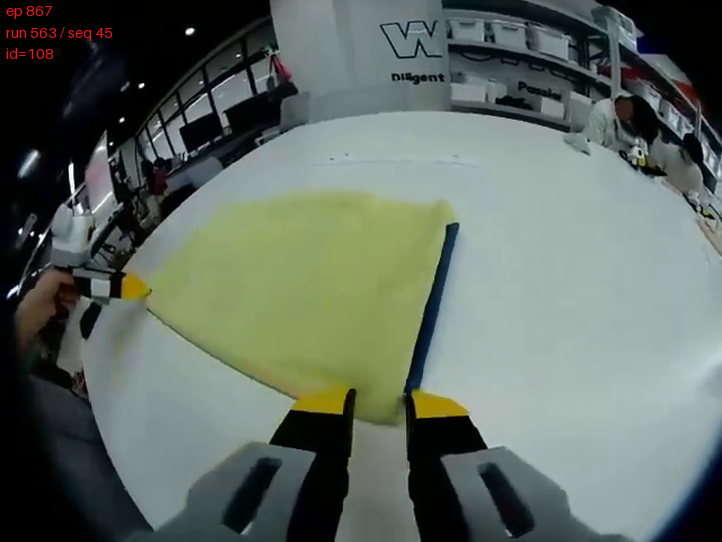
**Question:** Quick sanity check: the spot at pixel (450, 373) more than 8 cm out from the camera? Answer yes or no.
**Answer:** Yes.

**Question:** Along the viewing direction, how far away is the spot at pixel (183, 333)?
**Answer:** Looks like 16.6 cm.

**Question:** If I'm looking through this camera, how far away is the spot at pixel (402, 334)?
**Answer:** Estimated at 13.9 cm.

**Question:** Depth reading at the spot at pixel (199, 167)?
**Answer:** About 156.9 cm.

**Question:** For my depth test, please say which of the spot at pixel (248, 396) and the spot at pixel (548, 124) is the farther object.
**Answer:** The spot at pixel (548, 124) lies farther out.

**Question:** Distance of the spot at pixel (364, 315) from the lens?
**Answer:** I'd say 15.5 cm.

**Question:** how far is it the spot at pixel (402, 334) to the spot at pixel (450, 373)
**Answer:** About 3.7 cm apart.

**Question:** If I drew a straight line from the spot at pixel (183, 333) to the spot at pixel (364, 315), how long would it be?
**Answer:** roughly 17.4 cm

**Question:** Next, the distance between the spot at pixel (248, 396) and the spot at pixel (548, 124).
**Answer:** Somewhere around 262.4 cm.

